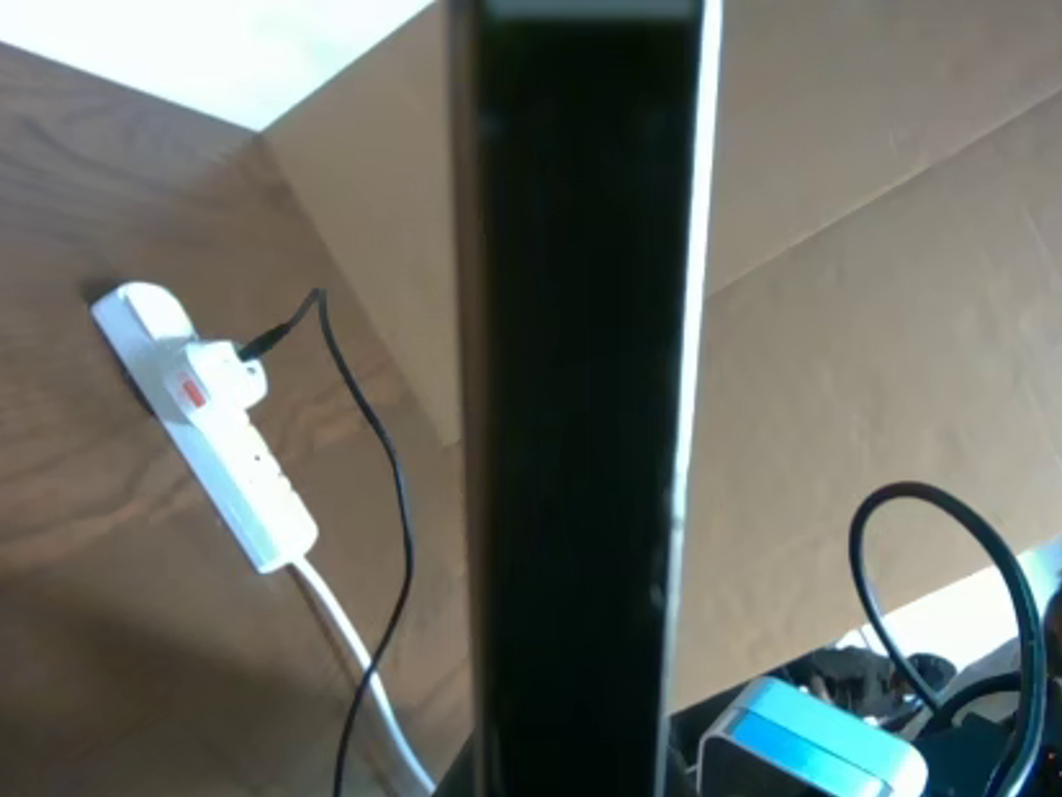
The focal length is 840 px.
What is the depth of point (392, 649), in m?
0.66
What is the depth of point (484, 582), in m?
0.05
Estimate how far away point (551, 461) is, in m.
0.05
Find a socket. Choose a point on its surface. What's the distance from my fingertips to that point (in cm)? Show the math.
Where the fingertips would meet: at (559, 760), depth ≈ 9.5 cm
Socket: at (140, 317), depth ≈ 52.1 cm
Forward = object depth - fingertip depth = 52.1 - 9.5 = 42.6 cm
Right of the fingertips ≈ -26.7 cm
Down from the fingertips ≈ -12.6 cm
Total distance = √(forward² + right² + down²) = √(42.6² + (-26.7)² + (-12.6)²) = 51.8 cm
